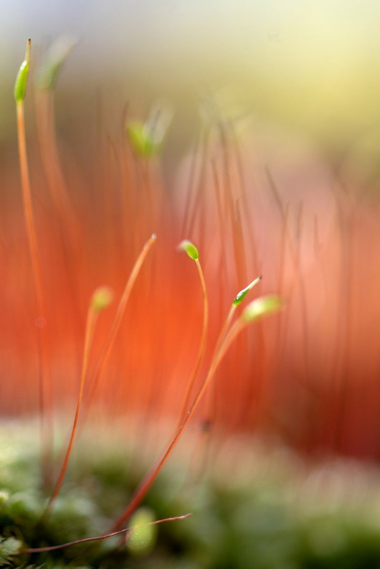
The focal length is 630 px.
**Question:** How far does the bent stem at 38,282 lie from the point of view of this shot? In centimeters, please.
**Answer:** About 2.9 centimeters.

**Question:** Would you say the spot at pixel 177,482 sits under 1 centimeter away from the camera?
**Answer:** No.

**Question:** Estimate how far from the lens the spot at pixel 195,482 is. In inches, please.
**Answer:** About 1.4 inches.

